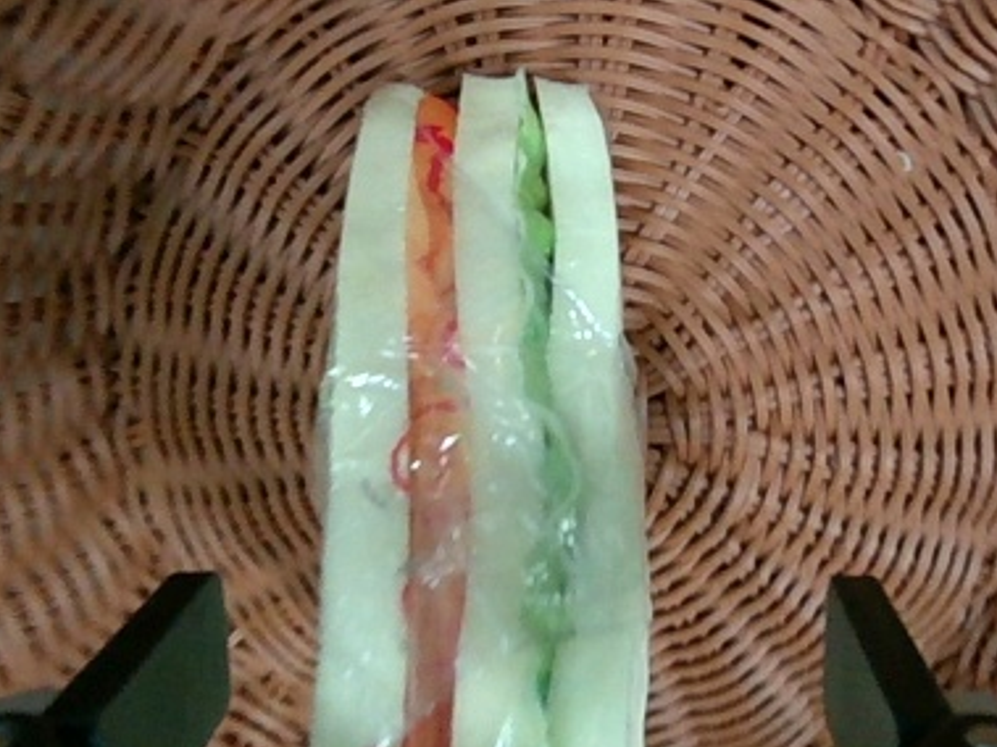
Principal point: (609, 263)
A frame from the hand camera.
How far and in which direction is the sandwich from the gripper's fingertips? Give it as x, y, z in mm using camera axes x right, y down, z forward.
(-9, -18, -5)
